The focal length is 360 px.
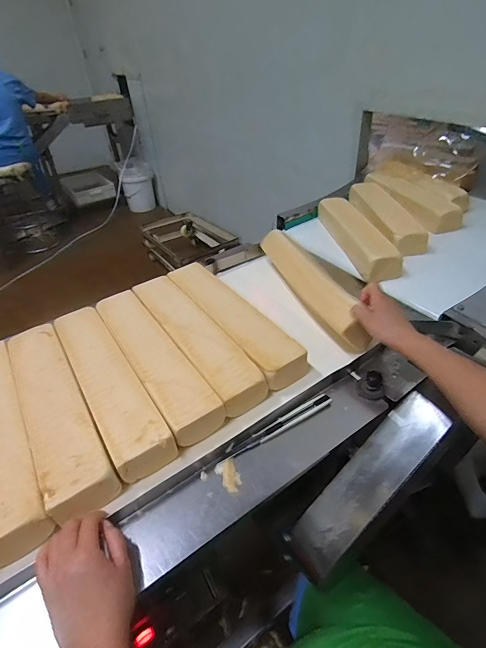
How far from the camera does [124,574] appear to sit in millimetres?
361

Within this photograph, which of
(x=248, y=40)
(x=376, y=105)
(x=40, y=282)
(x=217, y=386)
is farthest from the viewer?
(x=40, y=282)

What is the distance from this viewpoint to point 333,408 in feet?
1.74

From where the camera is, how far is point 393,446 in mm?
549

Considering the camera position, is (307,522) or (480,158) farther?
(480,158)

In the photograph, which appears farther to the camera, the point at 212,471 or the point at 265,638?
the point at 265,638

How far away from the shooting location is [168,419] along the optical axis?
0.48 meters

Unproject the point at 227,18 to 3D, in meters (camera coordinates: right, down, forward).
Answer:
(-0.072, -1.418, 1.664)

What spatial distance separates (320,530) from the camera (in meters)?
0.55

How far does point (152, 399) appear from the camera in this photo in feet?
1.66

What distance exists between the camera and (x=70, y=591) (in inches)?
13.22

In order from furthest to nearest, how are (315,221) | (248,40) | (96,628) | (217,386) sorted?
(248,40), (315,221), (217,386), (96,628)

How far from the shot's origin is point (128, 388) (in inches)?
20.65

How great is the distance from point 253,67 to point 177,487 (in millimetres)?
1883

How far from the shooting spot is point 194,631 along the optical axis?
0.99 metres

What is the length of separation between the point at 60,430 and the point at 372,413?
436mm

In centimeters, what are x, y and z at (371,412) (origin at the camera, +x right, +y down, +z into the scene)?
(19.0, 13.1, 53.0)

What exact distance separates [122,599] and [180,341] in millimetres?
342

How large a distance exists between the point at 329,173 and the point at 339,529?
1.43m

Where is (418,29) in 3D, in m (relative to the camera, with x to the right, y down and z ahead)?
(0.489, -0.821, 0.999)

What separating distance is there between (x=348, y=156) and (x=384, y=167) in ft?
0.81

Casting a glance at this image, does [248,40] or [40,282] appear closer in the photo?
[248,40]

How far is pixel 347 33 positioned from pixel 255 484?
1398 mm
